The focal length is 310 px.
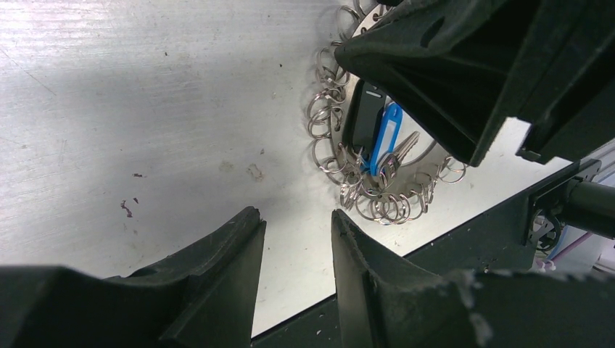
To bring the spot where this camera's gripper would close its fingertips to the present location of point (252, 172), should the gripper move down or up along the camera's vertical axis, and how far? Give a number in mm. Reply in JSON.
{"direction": "up", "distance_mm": 20}

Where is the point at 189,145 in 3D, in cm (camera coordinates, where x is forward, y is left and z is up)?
(14.6, 5.4, 1.5)

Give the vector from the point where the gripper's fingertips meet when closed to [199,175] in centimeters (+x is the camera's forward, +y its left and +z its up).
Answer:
(0.3, 4.7, 1.8)

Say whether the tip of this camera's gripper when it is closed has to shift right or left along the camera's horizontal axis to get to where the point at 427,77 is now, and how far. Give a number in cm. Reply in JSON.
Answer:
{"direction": "right", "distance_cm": 5.0}

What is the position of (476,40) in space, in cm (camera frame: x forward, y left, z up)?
(7.7, -4.3, 3.4)

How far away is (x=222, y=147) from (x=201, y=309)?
99 millimetres

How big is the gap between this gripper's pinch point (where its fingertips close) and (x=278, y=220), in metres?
0.038

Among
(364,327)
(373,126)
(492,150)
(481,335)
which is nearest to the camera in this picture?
(481,335)

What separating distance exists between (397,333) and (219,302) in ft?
0.159

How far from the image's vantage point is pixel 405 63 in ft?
0.382

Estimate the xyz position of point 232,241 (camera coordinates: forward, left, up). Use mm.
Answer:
(99, 23, -20)

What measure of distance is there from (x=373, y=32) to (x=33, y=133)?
13.3 centimetres

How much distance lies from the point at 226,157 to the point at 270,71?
1.91 inches

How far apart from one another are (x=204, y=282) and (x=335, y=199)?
0.141 m

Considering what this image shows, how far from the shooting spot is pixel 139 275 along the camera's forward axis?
0.231 feet

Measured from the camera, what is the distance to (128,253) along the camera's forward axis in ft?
0.475

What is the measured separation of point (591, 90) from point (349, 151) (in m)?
0.128

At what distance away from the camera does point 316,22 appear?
6.40 inches

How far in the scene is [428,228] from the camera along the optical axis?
27.3 centimetres

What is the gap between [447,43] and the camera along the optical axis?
0.260ft

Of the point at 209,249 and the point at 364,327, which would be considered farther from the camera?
the point at 209,249

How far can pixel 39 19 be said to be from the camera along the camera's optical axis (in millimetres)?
107

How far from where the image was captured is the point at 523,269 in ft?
1.381

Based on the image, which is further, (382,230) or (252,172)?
(382,230)

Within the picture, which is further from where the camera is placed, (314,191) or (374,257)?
(314,191)

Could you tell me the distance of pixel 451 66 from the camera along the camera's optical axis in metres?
0.103

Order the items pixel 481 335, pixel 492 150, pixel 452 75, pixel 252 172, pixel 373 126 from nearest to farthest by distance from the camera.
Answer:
pixel 481 335 → pixel 452 75 → pixel 252 172 → pixel 373 126 → pixel 492 150
